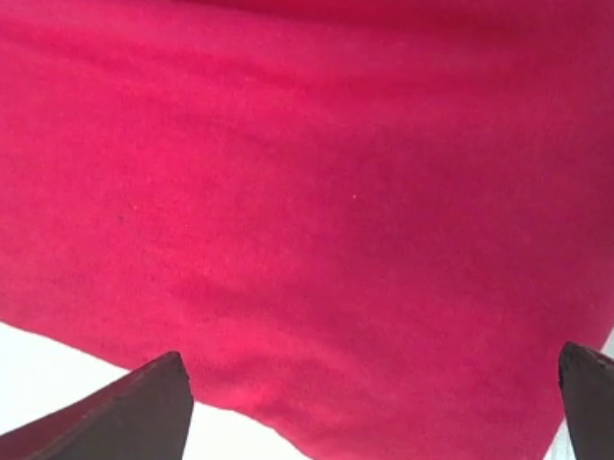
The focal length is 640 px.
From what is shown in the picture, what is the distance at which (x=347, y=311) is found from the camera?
215mm

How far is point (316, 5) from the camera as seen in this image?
197 millimetres

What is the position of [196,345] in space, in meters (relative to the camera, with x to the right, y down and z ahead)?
(-0.042, 0.045, 0.248)

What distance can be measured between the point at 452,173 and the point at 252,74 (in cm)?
7.2

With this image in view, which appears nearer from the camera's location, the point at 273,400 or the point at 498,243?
the point at 498,243

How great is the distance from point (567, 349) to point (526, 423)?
0.056 meters

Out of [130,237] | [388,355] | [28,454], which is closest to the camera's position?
[28,454]

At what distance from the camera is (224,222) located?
230mm

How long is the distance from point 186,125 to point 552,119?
0.122 m

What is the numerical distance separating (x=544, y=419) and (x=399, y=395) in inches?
1.91

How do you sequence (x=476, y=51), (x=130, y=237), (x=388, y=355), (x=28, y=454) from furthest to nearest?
(x=130, y=237)
(x=388, y=355)
(x=476, y=51)
(x=28, y=454)

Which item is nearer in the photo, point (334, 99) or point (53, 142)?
point (334, 99)

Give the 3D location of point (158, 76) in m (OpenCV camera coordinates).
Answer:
(-0.050, -0.051, 0.229)

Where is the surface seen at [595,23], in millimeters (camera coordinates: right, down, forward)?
(75, -54, 163)

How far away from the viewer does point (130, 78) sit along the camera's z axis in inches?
9.23

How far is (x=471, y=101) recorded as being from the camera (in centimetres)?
18.2

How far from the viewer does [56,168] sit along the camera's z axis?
0.260 meters

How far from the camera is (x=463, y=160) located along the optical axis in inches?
7.34

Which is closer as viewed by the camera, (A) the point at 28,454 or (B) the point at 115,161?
(A) the point at 28,454

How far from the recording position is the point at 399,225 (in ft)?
0.656

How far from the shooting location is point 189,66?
22.2 cm

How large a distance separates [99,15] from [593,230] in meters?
0.178
